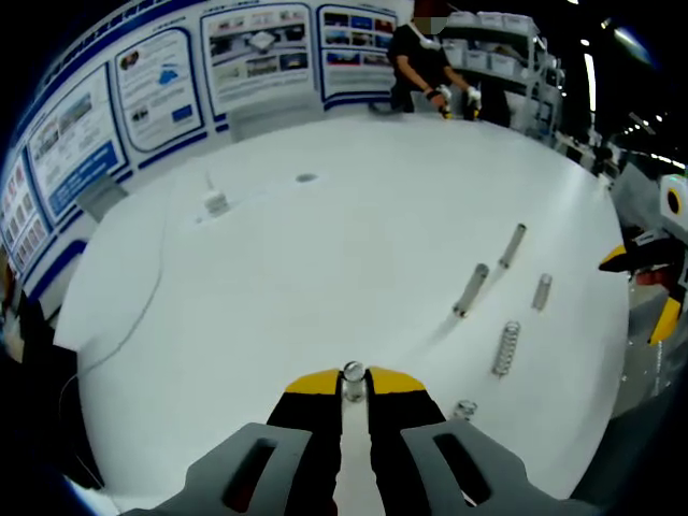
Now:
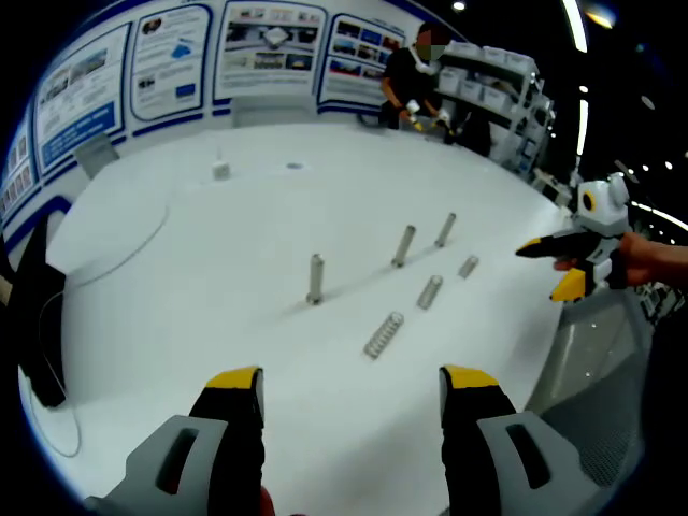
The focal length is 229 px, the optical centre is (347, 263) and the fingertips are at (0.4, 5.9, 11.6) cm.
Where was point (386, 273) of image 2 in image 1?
[446, 329]
